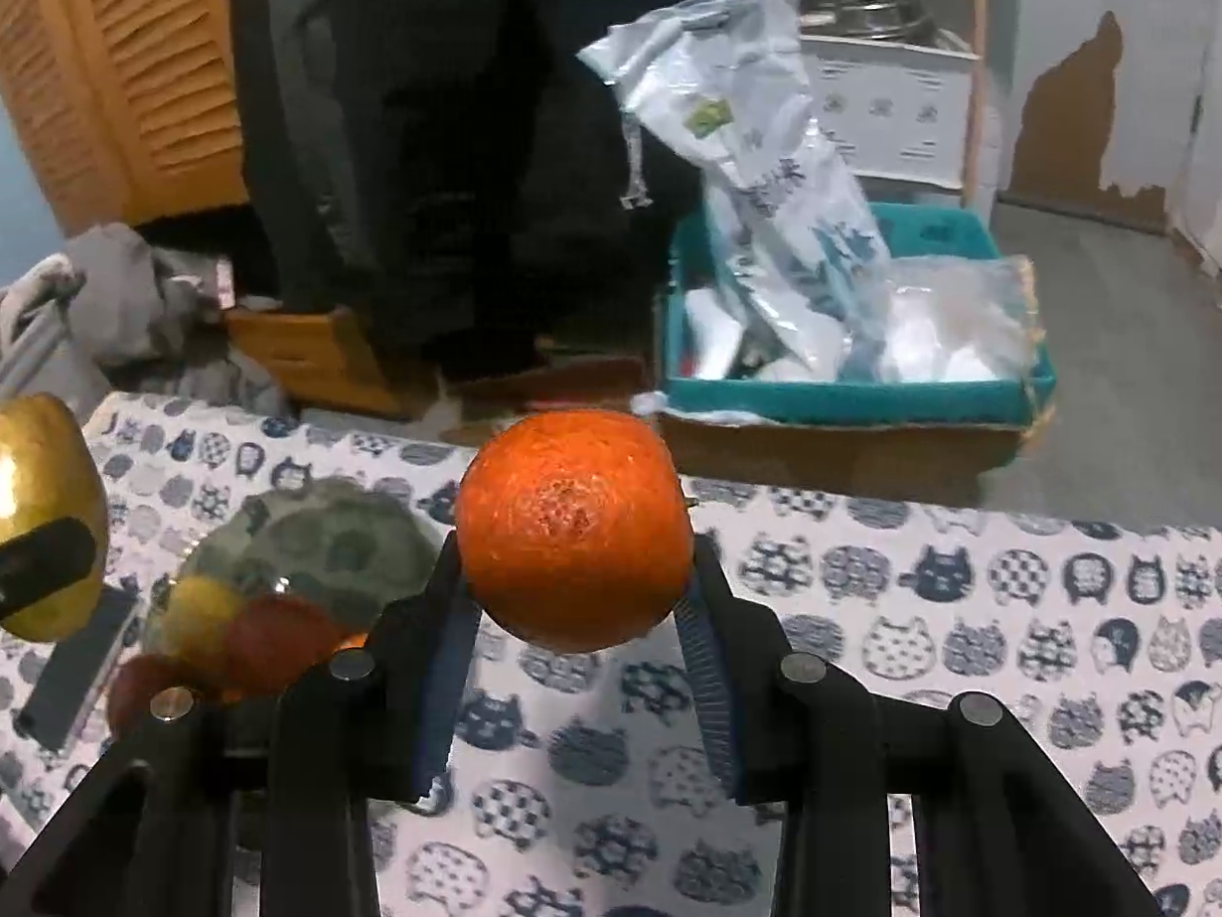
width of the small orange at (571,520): 3.8cm
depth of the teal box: 59.5cm
